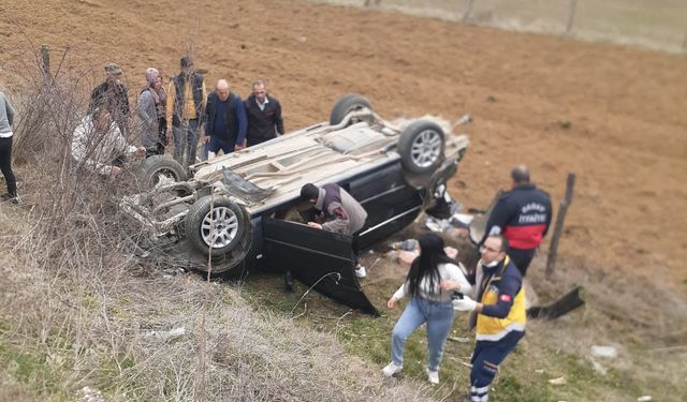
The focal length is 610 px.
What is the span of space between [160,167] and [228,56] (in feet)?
10.4

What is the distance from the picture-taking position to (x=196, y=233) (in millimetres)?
5293

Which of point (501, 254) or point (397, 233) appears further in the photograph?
point (397, 233)

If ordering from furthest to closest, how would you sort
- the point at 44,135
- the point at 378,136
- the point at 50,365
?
the point at 378,136
the point at 44,135
the point at 50,365

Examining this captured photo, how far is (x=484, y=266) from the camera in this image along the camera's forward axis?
4.86 m

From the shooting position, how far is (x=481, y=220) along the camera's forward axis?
812 centimetres

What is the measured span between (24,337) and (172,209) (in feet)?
6.87

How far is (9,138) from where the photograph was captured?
18.7 ft

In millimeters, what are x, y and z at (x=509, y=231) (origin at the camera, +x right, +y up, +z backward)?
(1789, -324, -6602)

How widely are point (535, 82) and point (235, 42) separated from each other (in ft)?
27.4

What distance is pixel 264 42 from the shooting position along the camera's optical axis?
10922 millimetres

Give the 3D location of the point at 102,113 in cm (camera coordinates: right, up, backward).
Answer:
(-202, 74, -514)

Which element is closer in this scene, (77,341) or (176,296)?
(77,341)

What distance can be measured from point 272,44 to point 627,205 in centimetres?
718

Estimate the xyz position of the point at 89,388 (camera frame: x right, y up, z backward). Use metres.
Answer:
(-1.52, -1.12, -3.66)

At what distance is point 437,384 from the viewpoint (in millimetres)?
5453

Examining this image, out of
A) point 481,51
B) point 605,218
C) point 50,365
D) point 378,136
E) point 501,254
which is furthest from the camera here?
point 481,51

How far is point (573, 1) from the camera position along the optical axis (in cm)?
1853

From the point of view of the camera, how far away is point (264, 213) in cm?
583

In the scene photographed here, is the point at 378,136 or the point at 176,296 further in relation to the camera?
the point at 378,136

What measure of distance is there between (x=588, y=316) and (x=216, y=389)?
5282 millimetres

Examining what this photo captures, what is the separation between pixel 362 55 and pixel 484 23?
4.82m

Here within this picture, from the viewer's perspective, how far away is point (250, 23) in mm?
9148
